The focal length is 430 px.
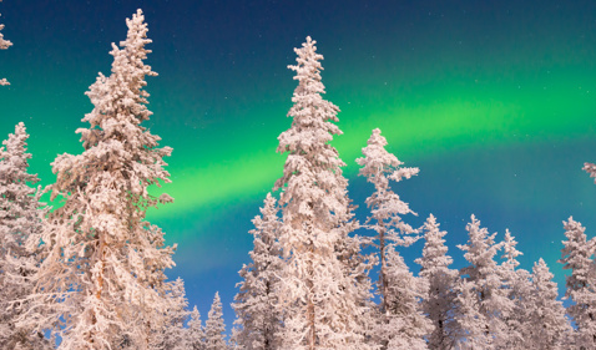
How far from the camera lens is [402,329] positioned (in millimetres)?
25231

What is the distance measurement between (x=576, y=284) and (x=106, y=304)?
30.9 m

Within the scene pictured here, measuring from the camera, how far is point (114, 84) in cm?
1830

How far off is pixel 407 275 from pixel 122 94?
17778 millimetres

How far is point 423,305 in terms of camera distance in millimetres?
33443

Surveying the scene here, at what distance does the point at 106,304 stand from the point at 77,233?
2931 mm

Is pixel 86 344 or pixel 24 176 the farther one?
pixel 24 176

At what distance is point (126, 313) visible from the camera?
1740cm

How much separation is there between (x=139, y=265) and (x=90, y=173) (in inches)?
176

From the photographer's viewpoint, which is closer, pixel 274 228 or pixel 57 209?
pixel 57 209

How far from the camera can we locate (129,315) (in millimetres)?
17454

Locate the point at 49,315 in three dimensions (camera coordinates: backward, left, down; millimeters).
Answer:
(-16323, 9206, 5293)

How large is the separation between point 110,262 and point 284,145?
8.70 meters

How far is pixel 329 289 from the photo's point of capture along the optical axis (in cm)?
1758

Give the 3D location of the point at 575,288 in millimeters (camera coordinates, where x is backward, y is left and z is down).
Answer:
(-29703, -20386, 8345)

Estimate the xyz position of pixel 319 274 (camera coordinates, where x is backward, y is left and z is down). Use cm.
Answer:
(-1810, -99, 431)

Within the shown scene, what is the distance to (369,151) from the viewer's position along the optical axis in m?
25.5

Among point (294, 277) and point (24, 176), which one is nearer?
point (294, 277)

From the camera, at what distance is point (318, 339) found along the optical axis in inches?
705

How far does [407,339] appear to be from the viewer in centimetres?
2488

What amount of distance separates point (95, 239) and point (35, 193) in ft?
36.4

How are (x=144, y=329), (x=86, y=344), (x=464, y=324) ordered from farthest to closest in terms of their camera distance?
(x=464, y=324)
(x=144, y=329)
(x=86, y=344)

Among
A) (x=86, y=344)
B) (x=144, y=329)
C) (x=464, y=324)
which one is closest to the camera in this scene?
(x=86, y=344)
